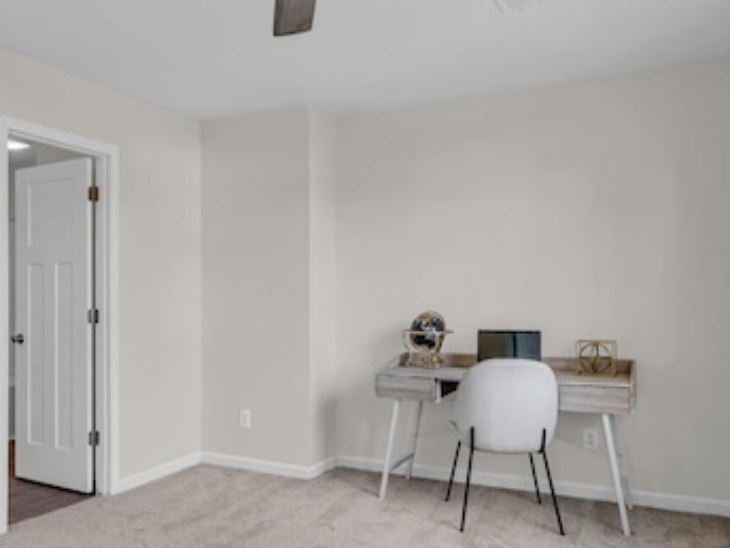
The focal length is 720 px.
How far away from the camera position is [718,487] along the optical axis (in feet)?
12.7

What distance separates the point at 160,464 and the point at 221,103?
2263 millimetres

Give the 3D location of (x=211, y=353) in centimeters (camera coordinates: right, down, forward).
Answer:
(-104, 53, 470)

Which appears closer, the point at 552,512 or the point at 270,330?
the point at 552,512

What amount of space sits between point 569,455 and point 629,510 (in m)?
0.42

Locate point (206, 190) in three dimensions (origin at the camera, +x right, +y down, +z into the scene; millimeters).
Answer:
(-1074, -562, 4782)

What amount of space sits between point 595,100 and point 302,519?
9.13ft

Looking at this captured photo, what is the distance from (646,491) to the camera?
13.1ft

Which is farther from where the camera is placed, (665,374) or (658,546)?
(665,374)

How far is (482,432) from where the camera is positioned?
11.6 feet

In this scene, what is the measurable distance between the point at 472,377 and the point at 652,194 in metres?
1.45

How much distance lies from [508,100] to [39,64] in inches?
103

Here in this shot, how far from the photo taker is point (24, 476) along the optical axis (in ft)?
13.8

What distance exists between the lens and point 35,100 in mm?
3536

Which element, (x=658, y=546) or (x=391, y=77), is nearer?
(x=658, y=546)

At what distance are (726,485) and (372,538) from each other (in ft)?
6.19

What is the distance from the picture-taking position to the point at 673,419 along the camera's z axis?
397 centimetres

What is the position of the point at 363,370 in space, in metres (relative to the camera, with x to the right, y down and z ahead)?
(-0.02, 0.63, 4.67)

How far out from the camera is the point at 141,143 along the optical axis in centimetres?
427

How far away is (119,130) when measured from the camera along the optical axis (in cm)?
410

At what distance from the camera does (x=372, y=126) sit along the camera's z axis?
15.5 feet
